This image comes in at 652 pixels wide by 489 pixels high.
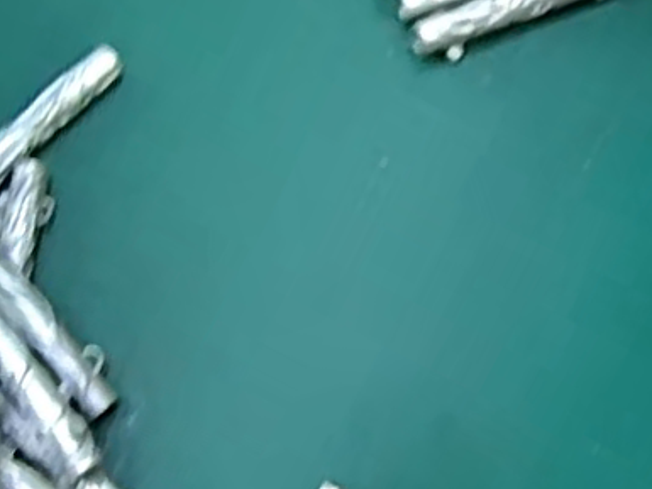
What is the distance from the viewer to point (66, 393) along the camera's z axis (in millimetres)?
252

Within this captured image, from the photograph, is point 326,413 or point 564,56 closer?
point 326,413

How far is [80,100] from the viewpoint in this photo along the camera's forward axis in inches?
11.30

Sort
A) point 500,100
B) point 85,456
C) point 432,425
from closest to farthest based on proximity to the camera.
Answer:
point 85,456, point 432,425, point 500,100

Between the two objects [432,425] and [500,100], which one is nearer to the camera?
[432,425]

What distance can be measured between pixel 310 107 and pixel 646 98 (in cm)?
9.5

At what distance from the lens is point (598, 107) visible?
29.6 cm

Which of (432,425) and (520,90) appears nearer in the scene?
(432,425)

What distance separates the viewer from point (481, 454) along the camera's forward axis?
263 millimetres

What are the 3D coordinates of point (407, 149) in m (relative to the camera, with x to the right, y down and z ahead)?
(0.023, -0.027, 0.292)

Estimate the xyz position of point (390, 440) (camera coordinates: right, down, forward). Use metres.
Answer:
(0.017, 0.052, 0.264)

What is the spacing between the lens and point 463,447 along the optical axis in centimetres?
26.4

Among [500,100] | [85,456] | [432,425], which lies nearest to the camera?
[85,456]

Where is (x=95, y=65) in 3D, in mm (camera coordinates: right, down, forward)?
(-65, -50, 288)

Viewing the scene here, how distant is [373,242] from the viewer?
286 mm

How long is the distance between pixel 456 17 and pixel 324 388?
10.9 centimetres

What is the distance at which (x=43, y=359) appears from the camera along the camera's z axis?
0.252 m

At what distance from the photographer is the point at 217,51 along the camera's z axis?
30.0 centimetres

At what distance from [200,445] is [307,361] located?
3.7 cm

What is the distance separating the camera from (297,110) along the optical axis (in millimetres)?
296

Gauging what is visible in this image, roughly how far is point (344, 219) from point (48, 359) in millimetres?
91

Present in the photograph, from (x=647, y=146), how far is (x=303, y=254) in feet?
0.334

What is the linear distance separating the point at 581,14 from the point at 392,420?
0.131 meters
